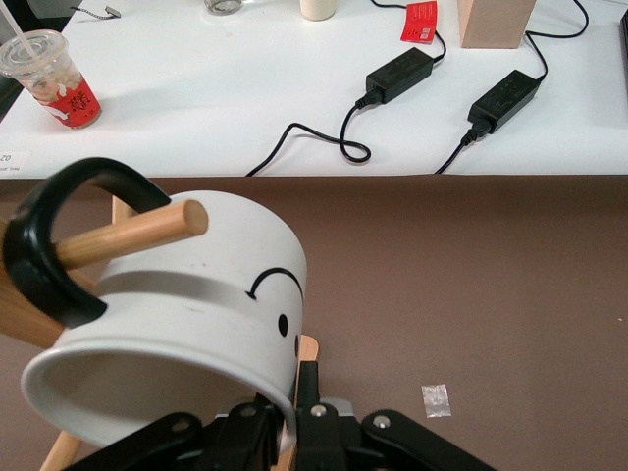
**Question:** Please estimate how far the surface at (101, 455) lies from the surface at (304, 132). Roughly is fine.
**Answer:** 21 inches

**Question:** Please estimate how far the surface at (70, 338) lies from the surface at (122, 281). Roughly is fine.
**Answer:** 1 inch

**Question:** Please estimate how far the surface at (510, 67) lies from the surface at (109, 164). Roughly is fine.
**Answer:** 26 inches

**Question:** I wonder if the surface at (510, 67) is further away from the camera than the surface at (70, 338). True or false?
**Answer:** True

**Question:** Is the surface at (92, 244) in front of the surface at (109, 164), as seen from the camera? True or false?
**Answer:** True

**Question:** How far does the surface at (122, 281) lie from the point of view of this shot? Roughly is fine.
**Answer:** 5 inches

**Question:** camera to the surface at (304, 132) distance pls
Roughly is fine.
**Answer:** 23 inches

